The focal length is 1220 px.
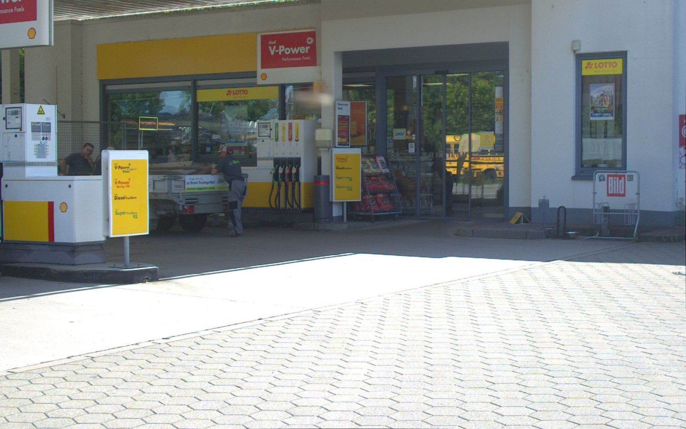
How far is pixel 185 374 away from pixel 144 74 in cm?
1961

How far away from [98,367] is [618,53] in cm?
1433

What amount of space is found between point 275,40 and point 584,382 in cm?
1648

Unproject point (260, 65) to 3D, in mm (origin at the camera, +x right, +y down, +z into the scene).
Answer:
(-1691, -3019, 25719)

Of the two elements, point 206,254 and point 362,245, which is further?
point 362,245

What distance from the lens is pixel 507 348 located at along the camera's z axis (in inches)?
380

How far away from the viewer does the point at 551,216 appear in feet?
71.5

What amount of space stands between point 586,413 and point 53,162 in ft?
31.4

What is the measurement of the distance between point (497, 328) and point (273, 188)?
1362cm

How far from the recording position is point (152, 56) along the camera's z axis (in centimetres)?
2750

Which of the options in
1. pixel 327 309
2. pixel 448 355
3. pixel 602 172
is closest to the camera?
pixel 448 355

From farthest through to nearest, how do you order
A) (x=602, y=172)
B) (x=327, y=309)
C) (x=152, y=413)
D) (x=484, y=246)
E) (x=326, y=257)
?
(x=602, y=172) → (x=484, y=246) → (x=326, y=257) → (x=327, y=309) → (x=152, y=413)

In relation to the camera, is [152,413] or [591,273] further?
[591,273]

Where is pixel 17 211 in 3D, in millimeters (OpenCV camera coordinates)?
(-4007, 18, 15179)

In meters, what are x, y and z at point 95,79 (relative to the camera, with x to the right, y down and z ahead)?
(-5.72, -3.03, 28.60)

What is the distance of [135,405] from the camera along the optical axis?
305 inches

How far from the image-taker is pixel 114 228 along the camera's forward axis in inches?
560

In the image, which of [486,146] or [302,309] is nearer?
[302,309]

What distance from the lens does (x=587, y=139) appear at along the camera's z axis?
21421 millimetres

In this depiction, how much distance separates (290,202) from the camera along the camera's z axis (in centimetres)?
2370

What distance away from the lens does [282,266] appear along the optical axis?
52.8 feet

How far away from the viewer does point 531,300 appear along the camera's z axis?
40.9 feet

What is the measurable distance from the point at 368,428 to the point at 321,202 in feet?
54.4
